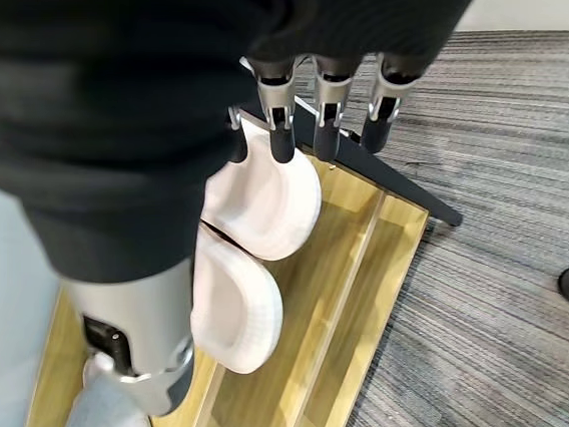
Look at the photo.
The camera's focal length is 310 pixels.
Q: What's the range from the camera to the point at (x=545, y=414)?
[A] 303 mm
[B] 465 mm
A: [B] 465 mm
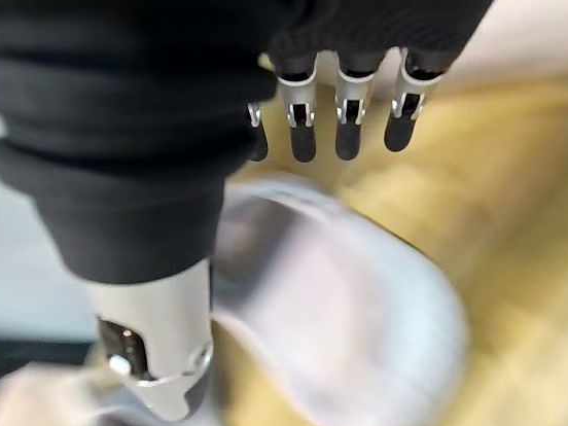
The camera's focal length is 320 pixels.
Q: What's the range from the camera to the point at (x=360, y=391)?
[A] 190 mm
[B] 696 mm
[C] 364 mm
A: [A] 190 mm
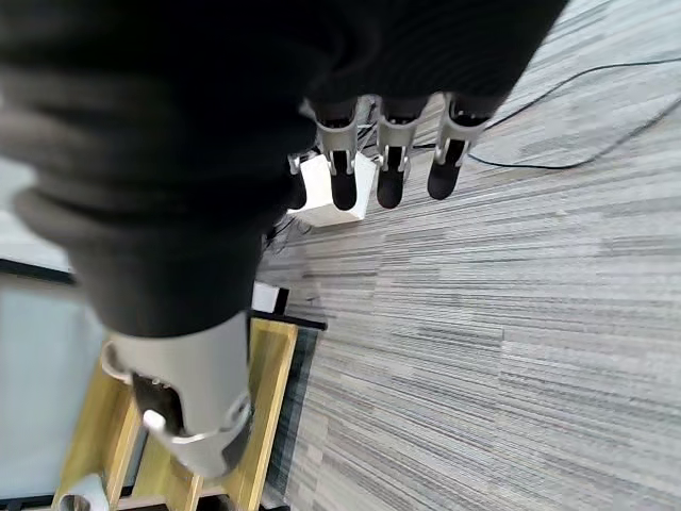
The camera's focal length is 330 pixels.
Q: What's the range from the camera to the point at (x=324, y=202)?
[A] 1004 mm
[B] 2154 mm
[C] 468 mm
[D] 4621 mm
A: [A] 1004 mm
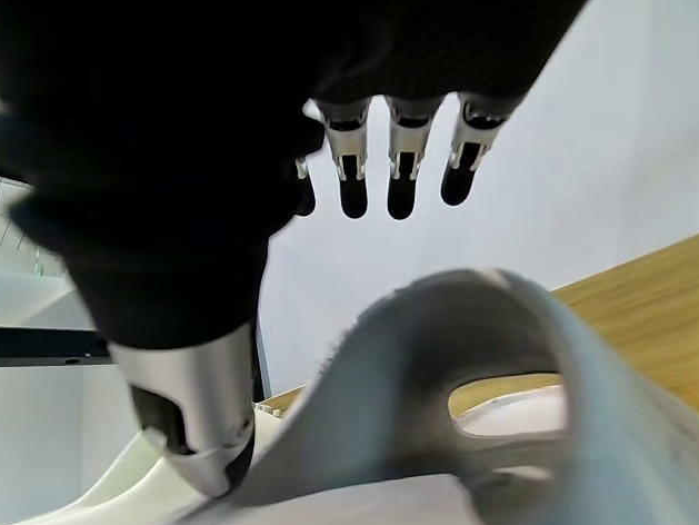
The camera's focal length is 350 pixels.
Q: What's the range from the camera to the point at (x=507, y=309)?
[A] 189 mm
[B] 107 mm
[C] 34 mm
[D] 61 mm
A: [B] 107 mm
